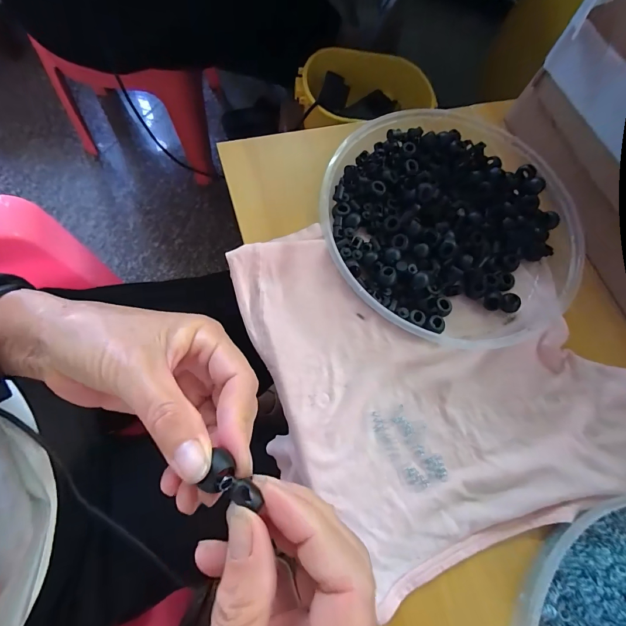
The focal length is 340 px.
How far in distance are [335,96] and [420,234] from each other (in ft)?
1.514

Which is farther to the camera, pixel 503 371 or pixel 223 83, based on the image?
pixel 223 83

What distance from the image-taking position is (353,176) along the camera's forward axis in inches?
12.58

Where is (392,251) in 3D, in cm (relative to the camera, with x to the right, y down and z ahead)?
(7.0, -5.3, 29.3)

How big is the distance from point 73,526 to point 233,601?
27.5 cm

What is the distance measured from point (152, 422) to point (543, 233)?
14.29 inches

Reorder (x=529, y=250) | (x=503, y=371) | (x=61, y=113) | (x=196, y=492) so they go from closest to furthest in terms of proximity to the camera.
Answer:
(x=196, y=492) < (x=503, y=371) < (x=529, y=250) < (x=61, y=113)

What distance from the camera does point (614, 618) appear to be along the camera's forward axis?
225 millimetres

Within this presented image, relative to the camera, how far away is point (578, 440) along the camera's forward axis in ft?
0.899

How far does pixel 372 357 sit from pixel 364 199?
15.1 centimetres

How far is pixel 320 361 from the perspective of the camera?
11.01 inches

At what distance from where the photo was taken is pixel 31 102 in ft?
3.033

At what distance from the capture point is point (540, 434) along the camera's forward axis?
27.7 centimetres

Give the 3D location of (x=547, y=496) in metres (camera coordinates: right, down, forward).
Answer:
(0.177, 0.139, 0.253)

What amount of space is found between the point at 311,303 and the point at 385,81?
53.0 cm

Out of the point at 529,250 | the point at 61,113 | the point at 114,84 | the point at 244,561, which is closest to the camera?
the point at 244,561

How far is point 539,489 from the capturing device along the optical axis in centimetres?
25.6

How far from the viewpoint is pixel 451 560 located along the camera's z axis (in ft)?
0.795

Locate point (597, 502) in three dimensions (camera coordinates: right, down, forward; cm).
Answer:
(21.0, 14.0, 24.8)

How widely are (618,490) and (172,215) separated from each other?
0.938 metres

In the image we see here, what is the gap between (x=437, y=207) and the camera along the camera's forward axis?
1.068 feet

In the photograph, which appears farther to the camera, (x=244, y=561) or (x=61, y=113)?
(x=61, y=113)

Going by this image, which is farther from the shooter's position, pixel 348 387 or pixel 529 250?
pixel 529 250
